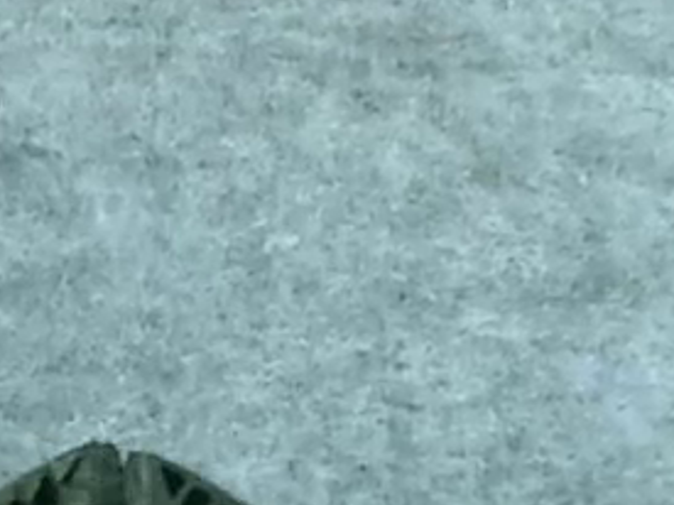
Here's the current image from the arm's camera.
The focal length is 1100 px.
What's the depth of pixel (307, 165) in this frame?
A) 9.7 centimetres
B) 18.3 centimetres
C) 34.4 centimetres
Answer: B)
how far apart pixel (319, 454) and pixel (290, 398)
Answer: 0.9 centimetres
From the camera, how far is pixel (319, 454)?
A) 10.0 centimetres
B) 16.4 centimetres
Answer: B)
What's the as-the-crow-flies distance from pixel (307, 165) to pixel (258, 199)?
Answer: 1.0 centimetres
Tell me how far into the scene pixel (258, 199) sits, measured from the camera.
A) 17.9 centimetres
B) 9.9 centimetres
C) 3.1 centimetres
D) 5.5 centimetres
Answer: A)
